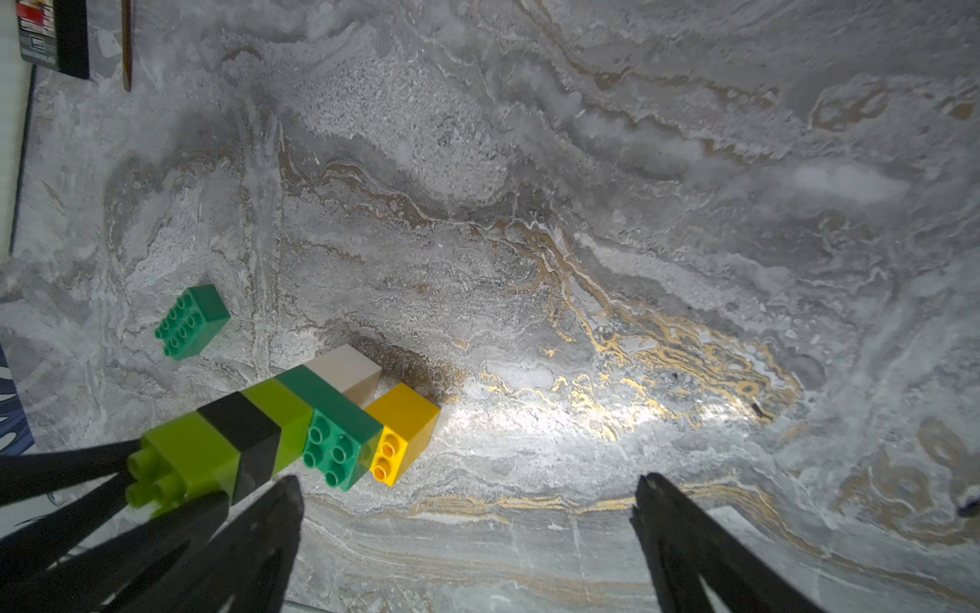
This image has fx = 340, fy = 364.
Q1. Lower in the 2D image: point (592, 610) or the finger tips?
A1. Point (592, 610) is lower in the 2D image.

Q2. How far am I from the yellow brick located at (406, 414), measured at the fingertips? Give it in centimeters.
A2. That's about 11.6 centimeters.

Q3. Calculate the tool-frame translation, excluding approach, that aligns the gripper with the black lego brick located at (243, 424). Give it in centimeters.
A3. It's 11.0 centimeters to the left and 3.3 centimeters down.

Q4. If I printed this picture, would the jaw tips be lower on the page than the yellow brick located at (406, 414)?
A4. Yes.

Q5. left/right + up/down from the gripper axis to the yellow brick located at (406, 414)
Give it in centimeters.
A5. The sideways and vertical offset from the gripper's axis to the yellow brick located at (406, 414) is 4.2 centimeters to the left and 5.9 centimeters down.

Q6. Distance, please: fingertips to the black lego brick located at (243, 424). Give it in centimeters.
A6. roughly 12.8 centimeters

